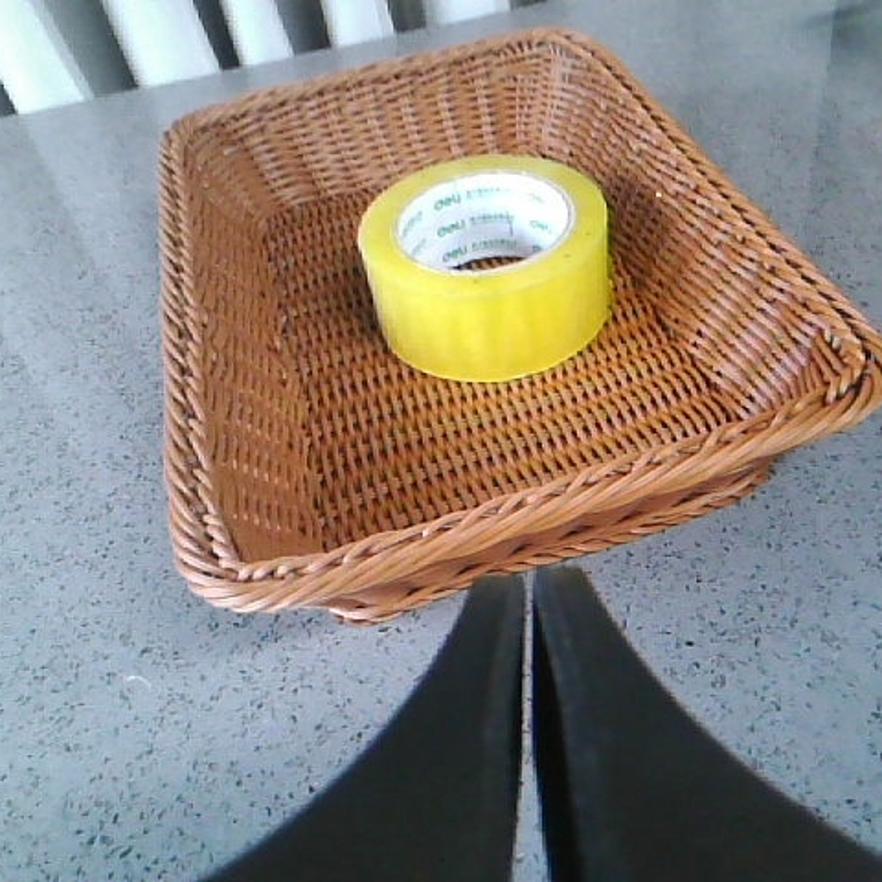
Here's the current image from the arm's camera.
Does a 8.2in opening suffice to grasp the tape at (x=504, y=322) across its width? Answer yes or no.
yes
